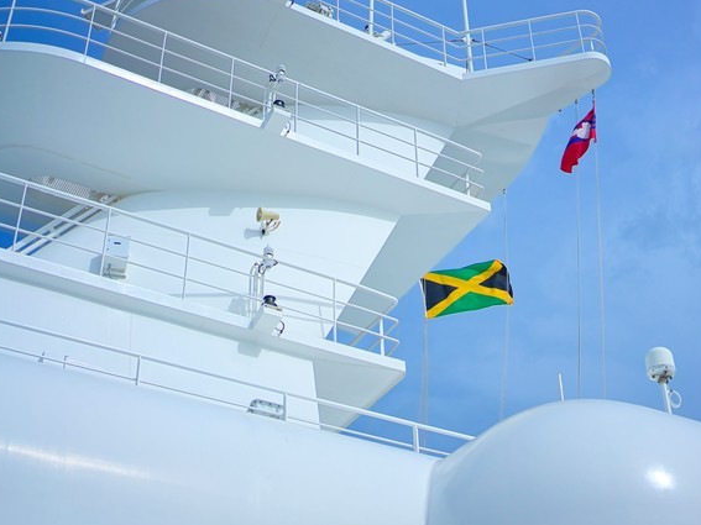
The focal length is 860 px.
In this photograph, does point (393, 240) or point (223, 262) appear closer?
point (223, 262)

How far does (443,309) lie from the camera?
12735 mm

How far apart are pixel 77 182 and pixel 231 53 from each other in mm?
3380

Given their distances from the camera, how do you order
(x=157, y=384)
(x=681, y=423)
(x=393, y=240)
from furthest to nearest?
(x=393, y=240)
(x=157, y=384)
(x=681, y=423)

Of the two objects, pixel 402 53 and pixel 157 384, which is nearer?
pixel 157 384

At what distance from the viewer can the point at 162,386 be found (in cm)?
920

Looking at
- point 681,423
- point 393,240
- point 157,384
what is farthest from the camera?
point 393,240

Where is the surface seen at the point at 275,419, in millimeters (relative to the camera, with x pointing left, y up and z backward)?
(672, -1412, -7828)

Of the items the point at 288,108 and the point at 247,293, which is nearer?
the point at 247,293

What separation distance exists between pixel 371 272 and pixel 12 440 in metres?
8.74

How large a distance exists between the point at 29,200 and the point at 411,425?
720cm

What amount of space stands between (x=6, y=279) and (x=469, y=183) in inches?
277

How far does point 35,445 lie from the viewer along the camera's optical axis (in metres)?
5.86

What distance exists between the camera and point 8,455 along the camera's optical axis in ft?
18.8

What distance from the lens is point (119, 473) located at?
5987mm

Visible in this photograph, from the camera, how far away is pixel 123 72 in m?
11.2

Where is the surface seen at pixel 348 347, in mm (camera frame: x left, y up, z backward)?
(26, -1095, -11094)

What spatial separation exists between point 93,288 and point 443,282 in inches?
207

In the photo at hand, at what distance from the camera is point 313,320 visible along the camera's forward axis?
1118 cm

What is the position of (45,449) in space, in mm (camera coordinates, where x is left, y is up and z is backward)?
(2009, -1234, -5879)

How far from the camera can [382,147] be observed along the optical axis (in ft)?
46.9

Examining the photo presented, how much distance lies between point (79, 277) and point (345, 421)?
15.6 feet

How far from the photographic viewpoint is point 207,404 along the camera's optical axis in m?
7.15
